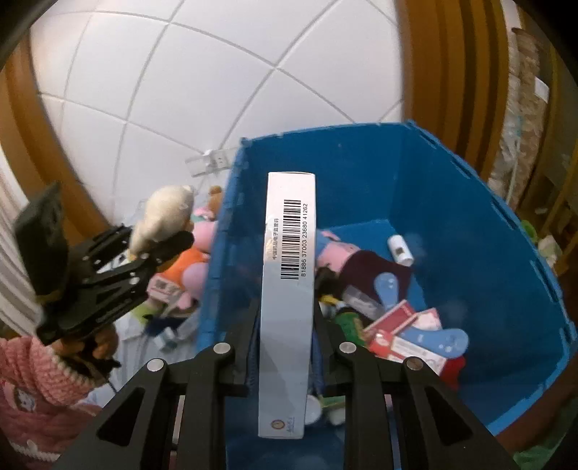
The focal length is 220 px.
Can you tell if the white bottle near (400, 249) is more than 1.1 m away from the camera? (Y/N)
N
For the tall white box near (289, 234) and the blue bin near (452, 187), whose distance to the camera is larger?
Looks like the blue bin.
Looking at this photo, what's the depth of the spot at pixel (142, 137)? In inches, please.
Estimated at 26 in.
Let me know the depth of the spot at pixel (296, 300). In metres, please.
That's 0.10 m.
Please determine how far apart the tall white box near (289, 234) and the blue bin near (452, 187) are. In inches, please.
Approximately 14 in.
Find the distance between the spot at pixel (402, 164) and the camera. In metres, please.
Maybe 0.46 m.
